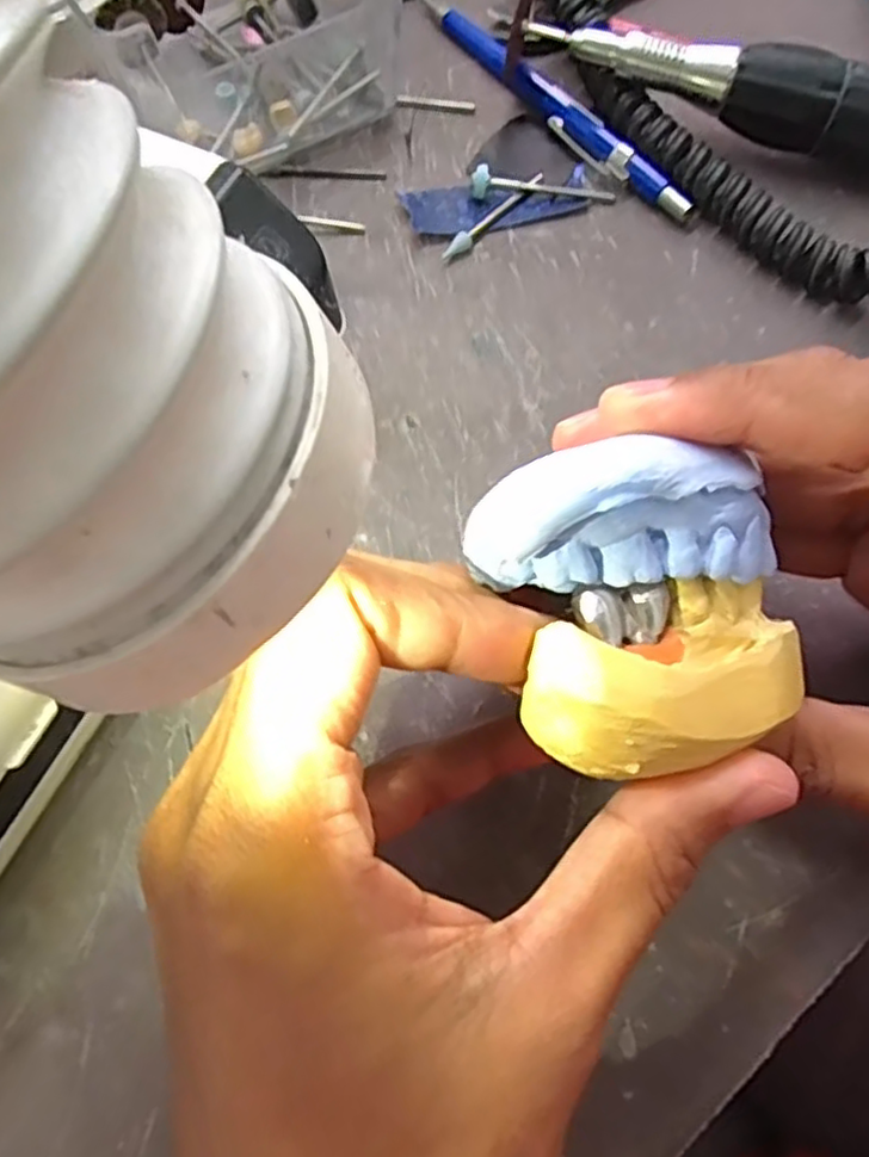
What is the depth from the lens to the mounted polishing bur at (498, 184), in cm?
26.1
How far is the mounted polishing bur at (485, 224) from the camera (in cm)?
26.0
